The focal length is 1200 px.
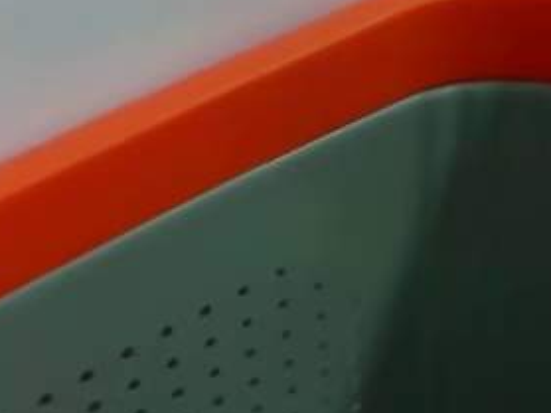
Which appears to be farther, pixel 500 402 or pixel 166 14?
pixel 500 402

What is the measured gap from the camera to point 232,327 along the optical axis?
0.267 m

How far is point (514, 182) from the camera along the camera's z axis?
11.14 inches

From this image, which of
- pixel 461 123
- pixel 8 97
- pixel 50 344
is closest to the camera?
pixel 8 97

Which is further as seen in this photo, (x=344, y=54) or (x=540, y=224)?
(x=540, y=224)

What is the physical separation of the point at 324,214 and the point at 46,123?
0.075m

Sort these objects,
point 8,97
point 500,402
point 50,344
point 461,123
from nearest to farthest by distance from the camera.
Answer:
point 8,97, point 50,344, point 461,123, point 500,402

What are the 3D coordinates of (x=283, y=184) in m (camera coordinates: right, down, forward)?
(0.002, -0.005, 0.255)

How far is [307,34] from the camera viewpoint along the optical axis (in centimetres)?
24.7

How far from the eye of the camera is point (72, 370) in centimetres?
24.6

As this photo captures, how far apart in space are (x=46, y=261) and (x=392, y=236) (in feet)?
0.304

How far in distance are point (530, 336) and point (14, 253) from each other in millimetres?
145

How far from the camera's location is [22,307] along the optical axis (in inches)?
9.04

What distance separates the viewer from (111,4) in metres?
0.212

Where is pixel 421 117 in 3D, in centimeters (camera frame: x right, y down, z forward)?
(3.3, -2.0, 27.1)

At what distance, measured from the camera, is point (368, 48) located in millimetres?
253

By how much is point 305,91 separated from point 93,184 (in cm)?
5.0

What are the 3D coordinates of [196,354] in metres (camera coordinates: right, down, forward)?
(-0.017, 0.033, 0.265)

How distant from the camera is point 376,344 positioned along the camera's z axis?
0.309m

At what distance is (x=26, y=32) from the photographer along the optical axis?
20.3 cm

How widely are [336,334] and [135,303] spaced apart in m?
0.067

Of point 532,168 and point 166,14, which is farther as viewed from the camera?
point 532,168

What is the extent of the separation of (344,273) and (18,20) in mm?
112
